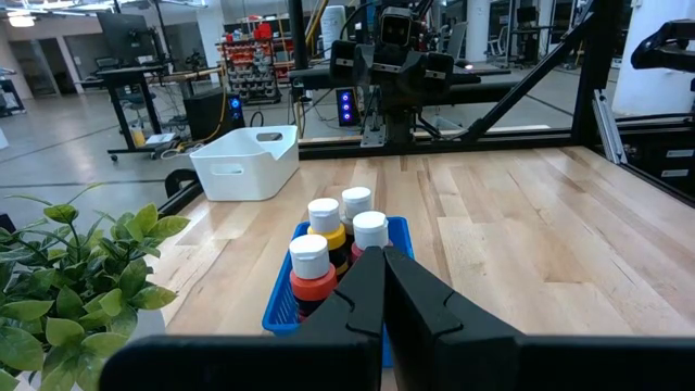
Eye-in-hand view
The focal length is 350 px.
- the surface at x=630, y=125 depth (from camera): 0.70 metres
- the surface at x=584, y=270 depth (from camera): 0.35 metres
- the surface at x=484, y=122 depth (from camera): 0.71 metres
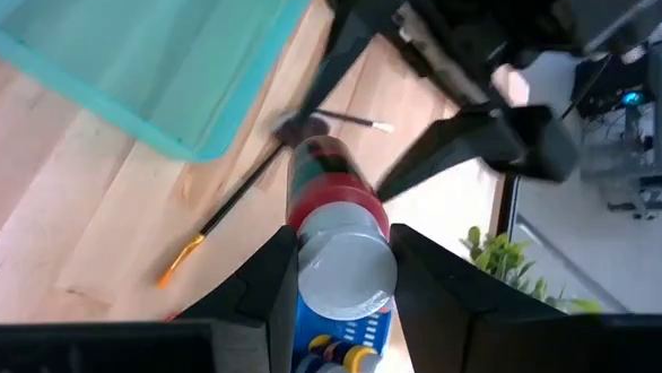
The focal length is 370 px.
- the surface at x=450, y=31 depth (from camera): 0.19 metres
- the surface at x=357, y=159 depth (from camera): 0.45 metres
- the surface at x=435, y=129 depth (from camera): 0.23 metres
